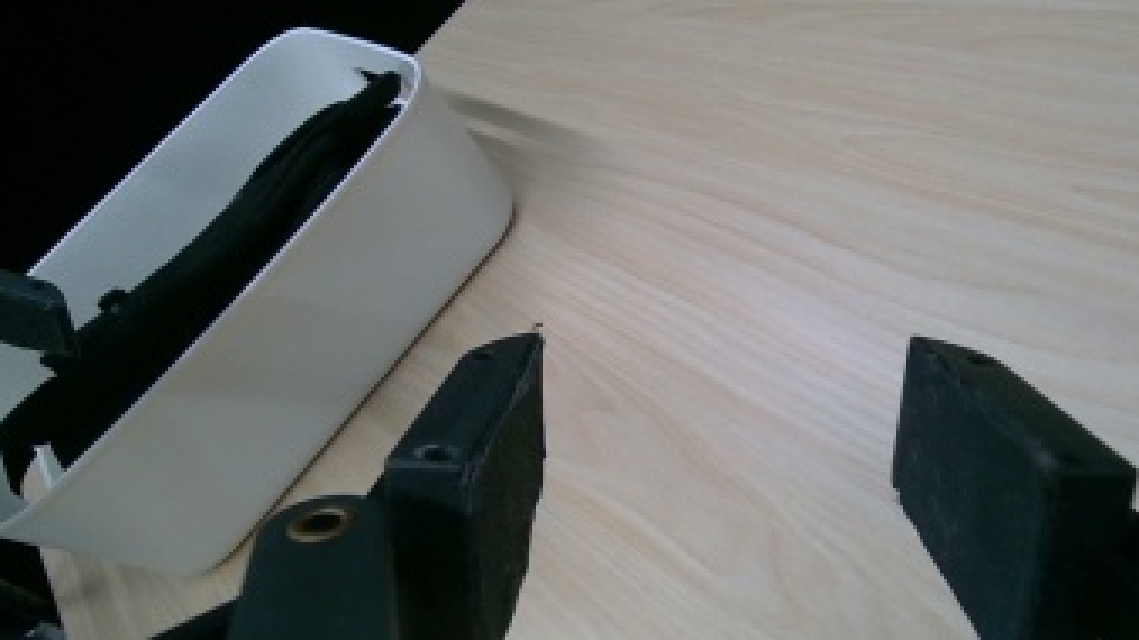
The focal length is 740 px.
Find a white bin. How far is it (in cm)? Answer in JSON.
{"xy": [166, 493], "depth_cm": 31.7}
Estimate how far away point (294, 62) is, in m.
0.453
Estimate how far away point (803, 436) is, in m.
0.268
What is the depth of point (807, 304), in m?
0.298
